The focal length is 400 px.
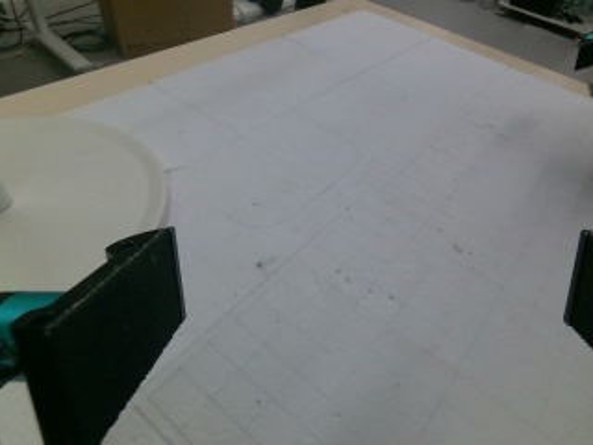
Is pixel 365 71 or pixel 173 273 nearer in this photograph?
pixel 173 273

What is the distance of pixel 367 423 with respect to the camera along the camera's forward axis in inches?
8.01

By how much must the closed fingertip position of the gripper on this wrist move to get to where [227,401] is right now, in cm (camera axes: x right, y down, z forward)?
(-5.5, 8.4, 9.6)

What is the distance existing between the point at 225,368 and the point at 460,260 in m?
0.179

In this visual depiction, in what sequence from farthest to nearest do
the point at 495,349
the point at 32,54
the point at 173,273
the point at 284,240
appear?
the point at 32,54
the point at 284,240
the point at 495,349
the point at 173,273

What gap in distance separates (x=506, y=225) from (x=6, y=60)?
2.021m

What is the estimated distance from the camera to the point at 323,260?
27.8 centimetres

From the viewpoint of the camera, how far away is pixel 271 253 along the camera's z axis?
279 mm

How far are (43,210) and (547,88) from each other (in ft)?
1.910

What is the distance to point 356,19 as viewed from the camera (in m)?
0.620

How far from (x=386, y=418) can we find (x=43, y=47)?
2109mm

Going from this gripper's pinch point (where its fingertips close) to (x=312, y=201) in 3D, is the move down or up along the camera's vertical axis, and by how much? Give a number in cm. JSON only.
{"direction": "up", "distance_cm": 2.4}

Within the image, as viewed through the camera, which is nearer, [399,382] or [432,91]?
[399,382]

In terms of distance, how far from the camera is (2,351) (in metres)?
0.068

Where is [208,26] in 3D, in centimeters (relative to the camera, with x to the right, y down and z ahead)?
(-41.1, -92.5, 194.0)

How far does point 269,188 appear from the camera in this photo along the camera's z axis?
1.069 ft

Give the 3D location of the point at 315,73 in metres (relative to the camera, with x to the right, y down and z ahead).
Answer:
(0.024, -0.177, 0.475)

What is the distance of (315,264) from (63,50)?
72.33 inches

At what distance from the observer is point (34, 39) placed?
6.015ft

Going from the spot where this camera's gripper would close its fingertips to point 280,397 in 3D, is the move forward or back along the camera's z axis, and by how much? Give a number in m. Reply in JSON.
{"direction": "forward", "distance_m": 0.099}

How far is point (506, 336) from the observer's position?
243 millimetres

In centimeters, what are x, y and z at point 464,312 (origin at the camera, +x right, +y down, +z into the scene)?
(11.0, 5.9, 25.5)

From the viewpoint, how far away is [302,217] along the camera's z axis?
1.001 ft

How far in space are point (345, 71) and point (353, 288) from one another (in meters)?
0.322

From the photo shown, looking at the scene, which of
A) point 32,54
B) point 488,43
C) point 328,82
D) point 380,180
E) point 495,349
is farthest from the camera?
point 488,43

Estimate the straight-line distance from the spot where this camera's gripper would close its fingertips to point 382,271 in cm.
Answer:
16.9
